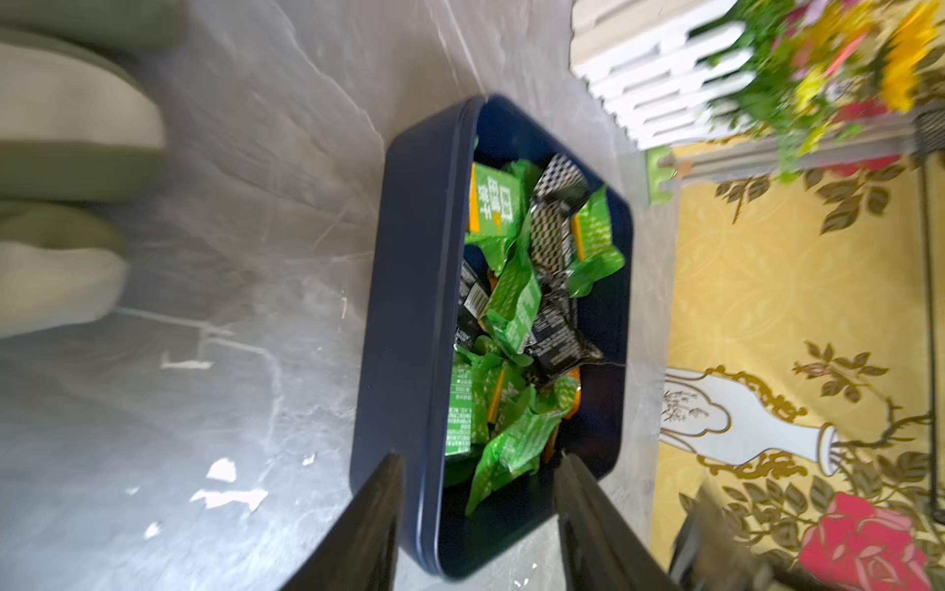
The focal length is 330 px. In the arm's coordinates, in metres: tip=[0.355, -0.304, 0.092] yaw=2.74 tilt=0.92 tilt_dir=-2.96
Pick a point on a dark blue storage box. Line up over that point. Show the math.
Dark blue storage box: at (451, 542)
Where the gripper would land: (341, 403)
Gap right in the picture: about 0.028 m
Gap up in the picture: about -0.055 m
Picture right, in the arm's axes = (cos(yaw), sin(yaw)) = (cos(2.74), sin(2.74)) = (-0.920, 0.391)
Picture up, in the arm's axes = (-sin(yaw), cos(yaw)) = (-0.391, -0.920)
Move = gap right * picture right + gap up * picture up = 0.028 * (-0.920, 0.391) + (-0.055) * (-0.391, -0.920) = (-0.004, 0.062) m
Target = tip + move = (0.355, -0.304) + (-0.004, 0.062) = (0.351, -0.242) m
Distance to move = sqrt((-0.004)^2 + 0.062^2) = 0.062 m
Lined up already (within 0.02 m)? 0.062 >= 0.02, so no
